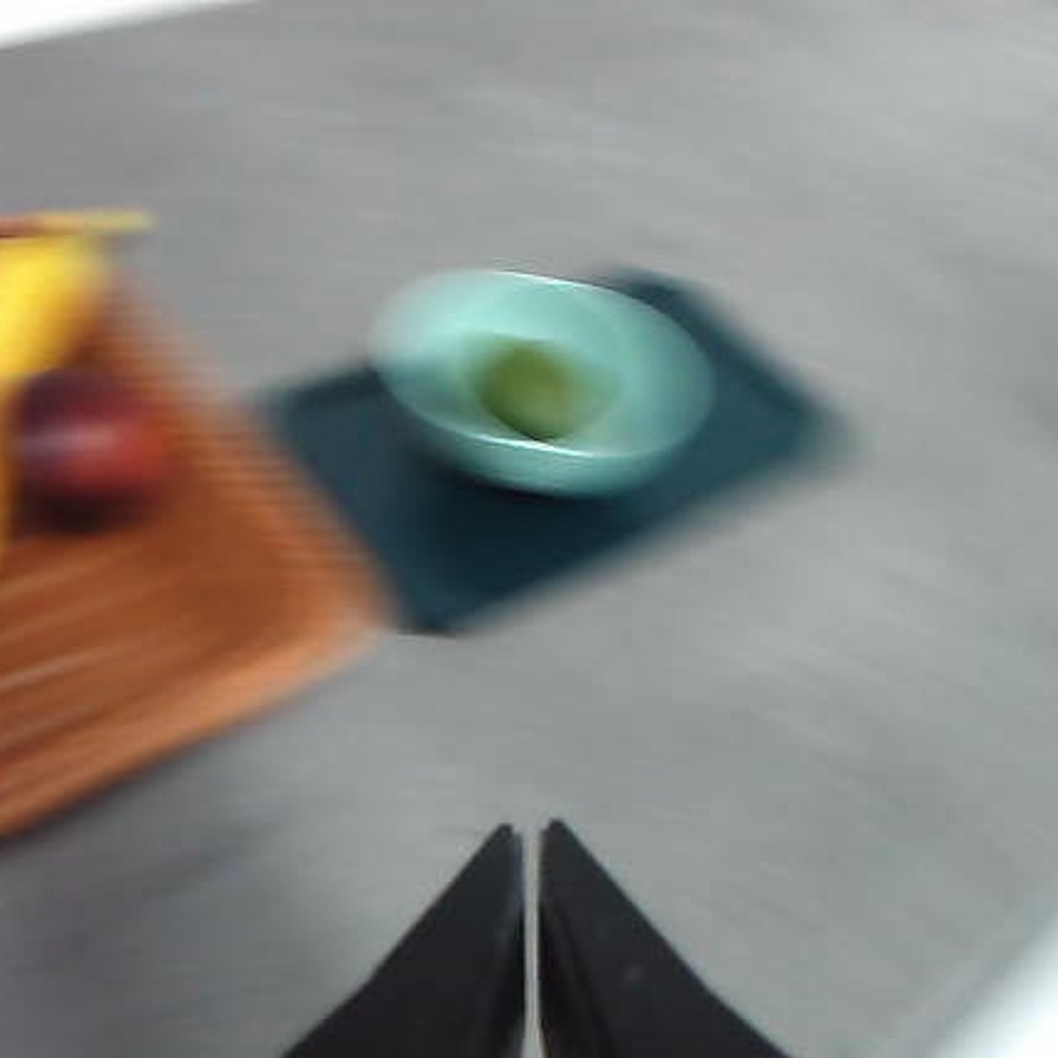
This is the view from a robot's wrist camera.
Suppose a gap were cut just big enough for the red apple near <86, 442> to drop through. Could the bowl near <442, 329> be dropped through it? -> no
Suppose the right arm holds the bowl near <442, 329> and the left arm holds the red apple, each across its width. Which arm has its fingers closer together, left arm or right arm? -> left arm
